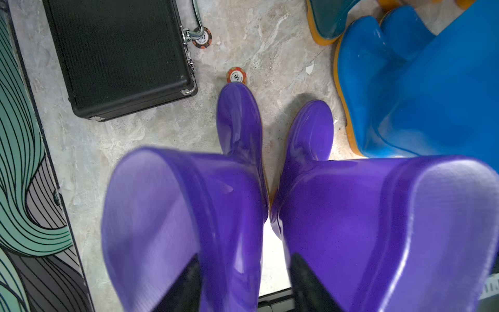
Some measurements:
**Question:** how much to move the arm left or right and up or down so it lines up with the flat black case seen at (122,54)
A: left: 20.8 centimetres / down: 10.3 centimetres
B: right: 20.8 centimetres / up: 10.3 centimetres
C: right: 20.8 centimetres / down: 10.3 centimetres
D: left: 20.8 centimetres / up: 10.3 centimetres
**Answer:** D

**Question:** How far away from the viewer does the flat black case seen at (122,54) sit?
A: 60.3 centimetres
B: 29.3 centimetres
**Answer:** B

